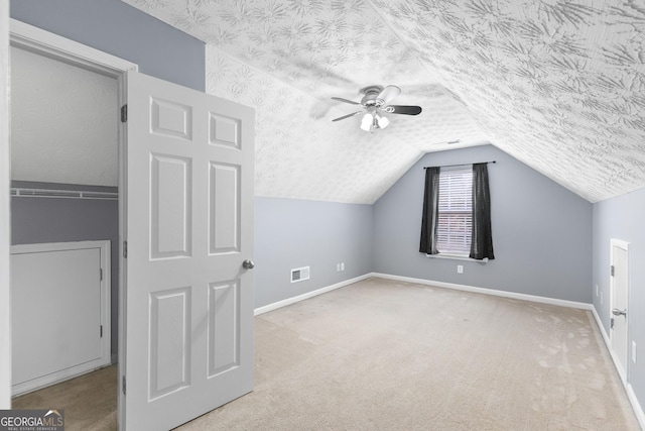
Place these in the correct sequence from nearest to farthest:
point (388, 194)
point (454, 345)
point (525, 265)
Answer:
1. point (454, 345)
2. point (525, 265)
3. point (388, 194)

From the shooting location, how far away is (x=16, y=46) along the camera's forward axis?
4.70 feet

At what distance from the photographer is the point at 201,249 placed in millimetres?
1862

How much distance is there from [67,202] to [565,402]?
12.6ft

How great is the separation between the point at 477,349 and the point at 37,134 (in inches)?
151

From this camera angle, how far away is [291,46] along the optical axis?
2.16 meters

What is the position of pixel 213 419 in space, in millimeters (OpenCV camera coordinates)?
(-671, 1249, 1854)

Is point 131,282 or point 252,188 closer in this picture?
point 131,282

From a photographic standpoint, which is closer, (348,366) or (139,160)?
(139,160)

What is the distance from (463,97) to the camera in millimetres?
2365

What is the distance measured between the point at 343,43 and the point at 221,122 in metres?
1.01

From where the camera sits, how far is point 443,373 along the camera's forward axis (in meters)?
2.40

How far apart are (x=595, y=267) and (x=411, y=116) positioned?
10.0 ft

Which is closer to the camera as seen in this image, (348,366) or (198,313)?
(198,313)

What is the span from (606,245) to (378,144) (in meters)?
2.77

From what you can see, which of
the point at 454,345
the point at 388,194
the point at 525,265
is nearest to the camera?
the point at 454,345

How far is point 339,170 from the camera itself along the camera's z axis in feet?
14.3

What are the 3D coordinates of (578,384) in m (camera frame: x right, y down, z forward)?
(1.92, 1.26, 2.26)

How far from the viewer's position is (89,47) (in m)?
1.60

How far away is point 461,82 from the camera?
6.33ft

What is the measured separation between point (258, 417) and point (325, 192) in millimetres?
3244

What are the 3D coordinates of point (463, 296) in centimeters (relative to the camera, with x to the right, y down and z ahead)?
(216, 124, 465)

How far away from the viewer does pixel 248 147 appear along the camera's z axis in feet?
6.88
